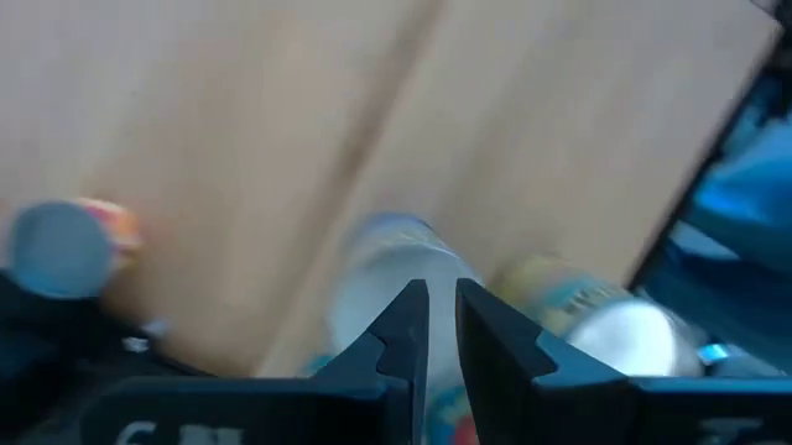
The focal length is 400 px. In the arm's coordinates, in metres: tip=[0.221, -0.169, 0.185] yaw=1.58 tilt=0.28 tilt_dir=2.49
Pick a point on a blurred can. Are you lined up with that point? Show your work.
Blurred can: pixel (395, 275)
Where the gripper would land: (401, 257)
Offset right in the picture ≈ -0.002 m
Offset up in the picture ≈ -0.007 m
Picture right, in the arm's axes = (cos(yaw), sin(yaw)) = (cos(1.58), sin(1.58)) = (-0.009, 1.000)
Picture up, in the arm's axes = (-sin(yaw), cos(yaw)) = (-1.000, -0.009)
Move = offset right × picture right + offset up × picture up = -0.002 × (-0.009, 1.000) + (-0.007) × (-1.000, -0.009) = (0.007, -0.002) m
New position = tip + move = (0.221, -0.169) + (0.007, -0.002) = (0.228, -0.171) m
Distance to move = √(0.007² + (-0.002)²) = 0.007 m
Lined up (within 0.02 m)? 0.007 < 0.02, so yes
